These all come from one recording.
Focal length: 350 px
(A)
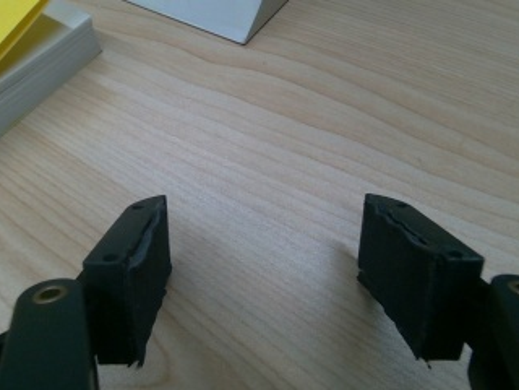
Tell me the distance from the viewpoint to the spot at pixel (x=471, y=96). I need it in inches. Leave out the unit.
5.9
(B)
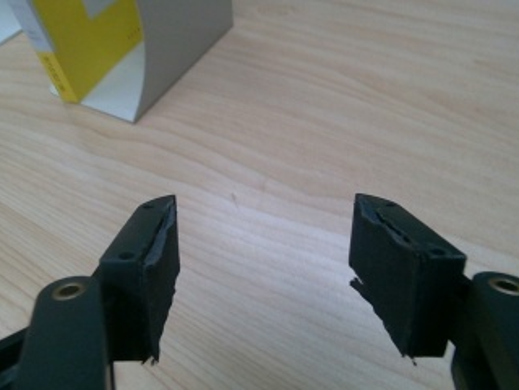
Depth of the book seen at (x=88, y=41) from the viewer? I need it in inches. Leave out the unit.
9.1
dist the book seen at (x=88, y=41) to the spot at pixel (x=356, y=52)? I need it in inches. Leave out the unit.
7.7
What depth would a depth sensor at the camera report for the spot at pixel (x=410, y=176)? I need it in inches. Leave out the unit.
8.1
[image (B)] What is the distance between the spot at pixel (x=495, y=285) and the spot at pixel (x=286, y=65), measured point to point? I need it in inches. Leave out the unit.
8.9
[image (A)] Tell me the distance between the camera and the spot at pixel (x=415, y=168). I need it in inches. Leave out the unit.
5.1
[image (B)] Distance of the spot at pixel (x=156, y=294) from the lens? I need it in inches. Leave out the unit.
2.9
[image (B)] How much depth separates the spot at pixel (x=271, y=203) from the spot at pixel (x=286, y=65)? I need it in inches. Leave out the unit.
2.8
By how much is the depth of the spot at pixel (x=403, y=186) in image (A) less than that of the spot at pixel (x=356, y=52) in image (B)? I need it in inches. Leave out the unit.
5.9
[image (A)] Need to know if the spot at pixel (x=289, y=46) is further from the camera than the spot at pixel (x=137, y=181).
Yes.
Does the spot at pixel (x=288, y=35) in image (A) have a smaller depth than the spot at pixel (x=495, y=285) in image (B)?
No.
